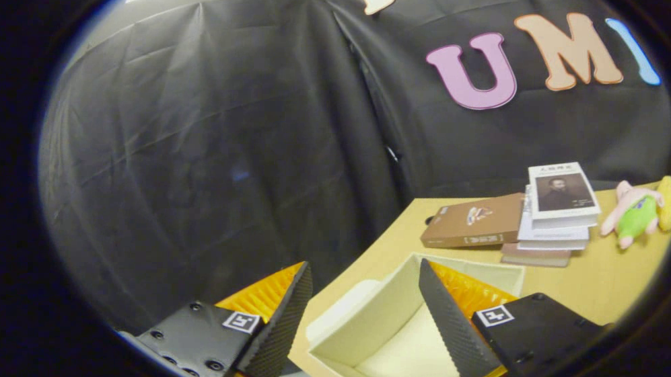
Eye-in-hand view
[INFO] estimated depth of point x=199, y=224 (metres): 0.560
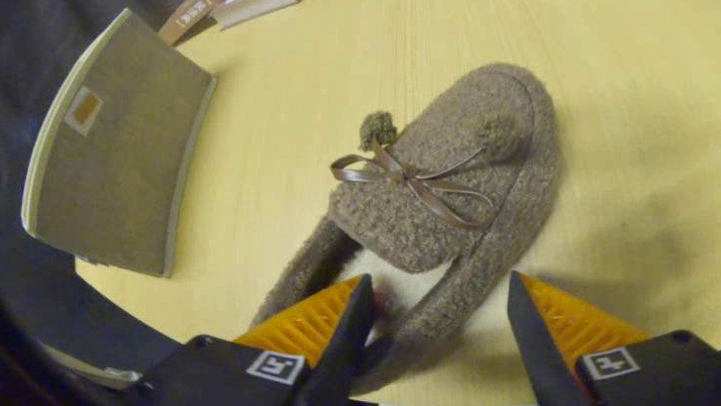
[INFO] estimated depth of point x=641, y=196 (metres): 0.144
